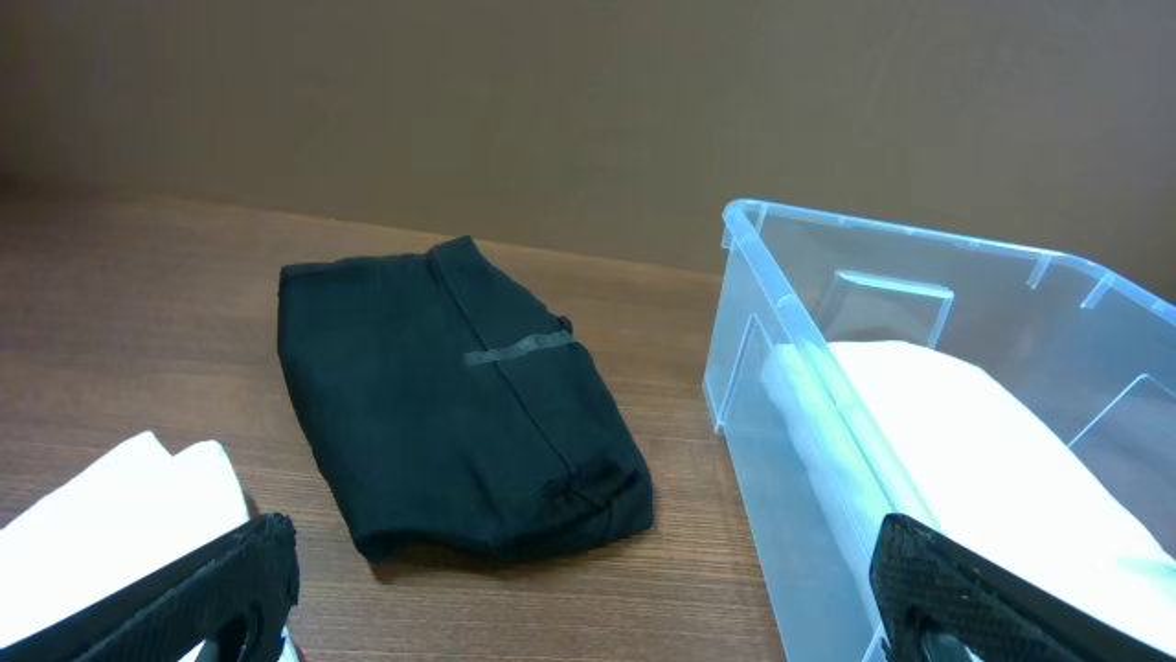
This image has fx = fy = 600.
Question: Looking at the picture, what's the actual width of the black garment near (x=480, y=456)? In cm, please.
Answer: Roughly 16.4 centimetres.

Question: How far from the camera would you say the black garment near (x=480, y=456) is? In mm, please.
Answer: Maybe 294 millimetres.

